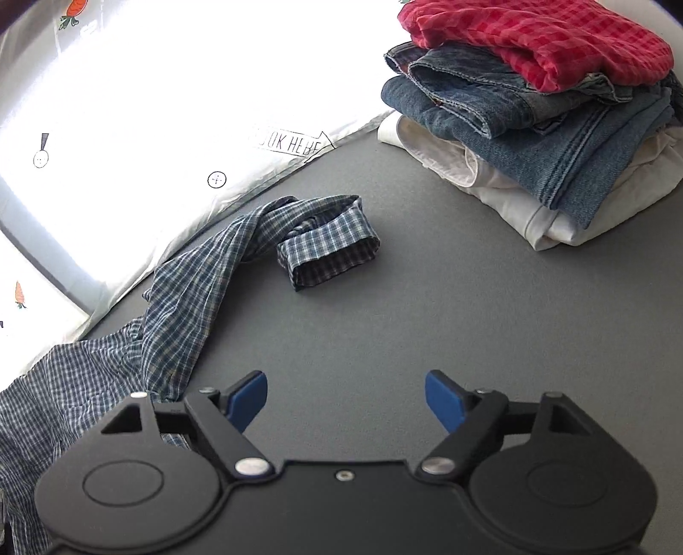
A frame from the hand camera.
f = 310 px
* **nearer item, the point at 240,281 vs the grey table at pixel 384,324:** The grey table at pixel 384,324.
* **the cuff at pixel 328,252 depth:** 27.6 centimetres.
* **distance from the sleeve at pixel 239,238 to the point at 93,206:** 28.7 centimetres.
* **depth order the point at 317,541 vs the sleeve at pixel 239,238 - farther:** The sleeve at pixel 239,238.
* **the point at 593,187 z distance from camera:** 16.2 centimetres.
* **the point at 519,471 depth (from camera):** 5.0 centimetres.
